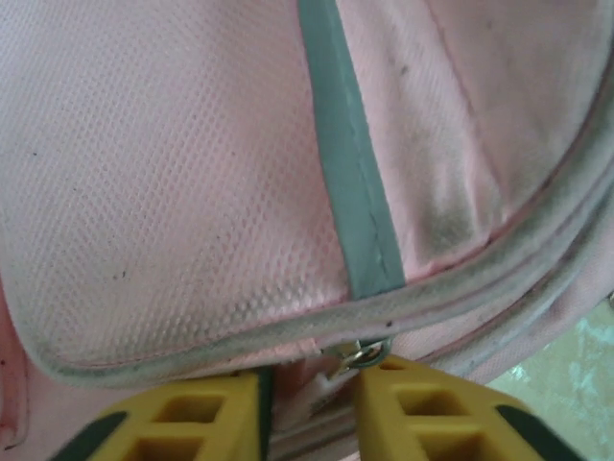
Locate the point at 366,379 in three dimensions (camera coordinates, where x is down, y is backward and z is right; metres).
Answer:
(0.029, -0.073, 0.012)

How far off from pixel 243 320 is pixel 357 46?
60 millimetres

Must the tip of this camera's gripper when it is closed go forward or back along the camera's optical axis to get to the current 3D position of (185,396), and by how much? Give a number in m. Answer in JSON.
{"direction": "back", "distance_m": 0.022}

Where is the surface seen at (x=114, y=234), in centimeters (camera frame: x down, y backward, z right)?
(0.1, -7.9, -4.0)

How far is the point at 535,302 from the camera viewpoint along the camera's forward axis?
0.09m

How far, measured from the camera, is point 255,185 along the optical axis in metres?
0.07

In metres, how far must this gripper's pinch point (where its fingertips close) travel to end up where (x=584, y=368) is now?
0.15

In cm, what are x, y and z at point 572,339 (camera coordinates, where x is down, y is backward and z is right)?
(4.9, -16.8, 12.1)

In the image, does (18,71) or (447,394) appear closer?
(447,394)

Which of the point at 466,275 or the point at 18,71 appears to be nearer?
the point at 466,275

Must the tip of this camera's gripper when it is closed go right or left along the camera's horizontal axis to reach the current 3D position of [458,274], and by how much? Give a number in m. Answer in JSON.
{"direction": "right", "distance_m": 0.027}

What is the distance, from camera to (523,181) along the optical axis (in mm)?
77

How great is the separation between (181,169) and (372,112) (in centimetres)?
4.1

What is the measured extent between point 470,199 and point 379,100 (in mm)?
27

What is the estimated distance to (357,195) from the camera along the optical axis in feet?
0.23

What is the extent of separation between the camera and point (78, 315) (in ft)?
0.26

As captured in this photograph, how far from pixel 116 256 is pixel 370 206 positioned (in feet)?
0.17

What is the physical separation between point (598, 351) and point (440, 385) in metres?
0.15

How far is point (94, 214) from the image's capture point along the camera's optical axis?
80 mm

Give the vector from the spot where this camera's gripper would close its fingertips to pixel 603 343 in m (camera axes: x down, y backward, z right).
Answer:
(0.016, -0.075, 0.133)

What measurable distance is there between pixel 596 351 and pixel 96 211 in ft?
0.67

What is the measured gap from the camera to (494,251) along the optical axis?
0.07 meters

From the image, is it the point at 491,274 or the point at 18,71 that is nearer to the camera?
the point at 491,274

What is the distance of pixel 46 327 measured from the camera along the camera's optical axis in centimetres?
7.8

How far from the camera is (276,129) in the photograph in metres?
0.08
